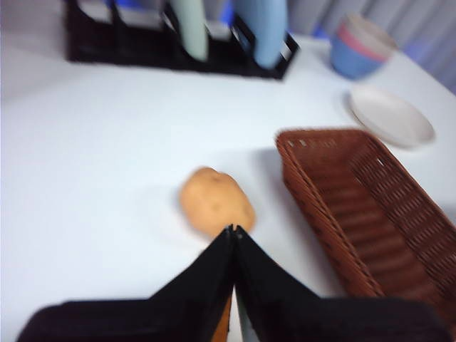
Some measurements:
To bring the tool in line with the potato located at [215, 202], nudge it left.
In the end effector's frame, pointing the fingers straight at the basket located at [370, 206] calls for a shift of 0.189 meters right and 0.131 meters down.
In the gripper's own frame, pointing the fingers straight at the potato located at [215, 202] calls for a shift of 0.018 meters left and 0.071 meters down.
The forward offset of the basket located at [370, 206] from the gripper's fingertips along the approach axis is 0.289 meters.
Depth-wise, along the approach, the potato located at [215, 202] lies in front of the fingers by 0.178 meters.
